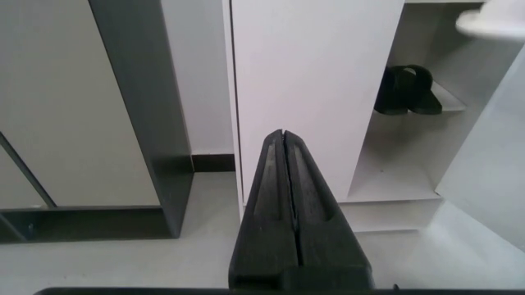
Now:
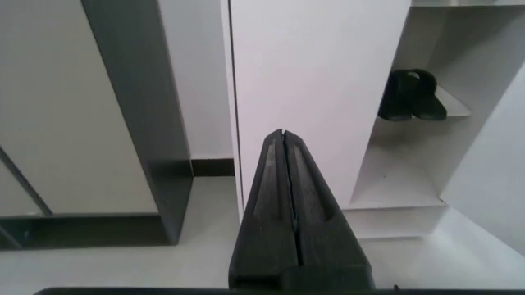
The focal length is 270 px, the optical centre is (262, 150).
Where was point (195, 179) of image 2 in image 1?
[196, 174]
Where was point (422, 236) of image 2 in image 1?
[419, 229]
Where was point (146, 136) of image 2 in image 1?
[148, 130]
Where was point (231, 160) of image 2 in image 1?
[232, 155]
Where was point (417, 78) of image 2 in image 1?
[414, 74]
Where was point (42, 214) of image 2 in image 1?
[46, 206]
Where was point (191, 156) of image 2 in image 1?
[192, 152]
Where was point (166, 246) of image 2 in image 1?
[169, 239]
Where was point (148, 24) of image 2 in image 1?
[149, 21]
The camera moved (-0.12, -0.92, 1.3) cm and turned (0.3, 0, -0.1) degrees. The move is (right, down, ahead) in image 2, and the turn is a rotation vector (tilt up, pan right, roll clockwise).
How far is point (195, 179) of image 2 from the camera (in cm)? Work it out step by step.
In image 1: (196, 174)
Lens distortion: small
Without the rotation = (196, 174) rotated by (-0.3, 0, 0.1) degrees = (196, 175)
Shift in y = 175 - 179 = -4 px, too small to triangulate
Depth by eye ≈ 83.4 cm
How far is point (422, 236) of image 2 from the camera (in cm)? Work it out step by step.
In image 1: (419, 229)
Lens distortion: small
Without the rotation = (419, 229) rotated by (-0.3, 0, 0.1) degrees = (419, 231)
Shift in y = 231 - 236 = -5 px, too small to triangulate
Depth by eye ≈ 67.4 cm
